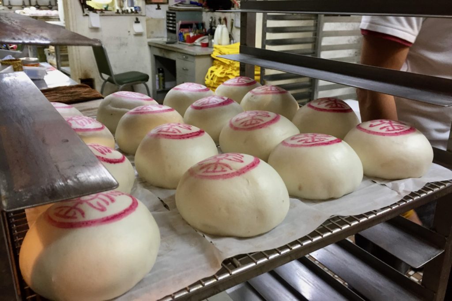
What size is the red ink stamp on bun located at column 92, row 210 along its longest edge? Round it. Reply in plain English. Answer: About 6cm.
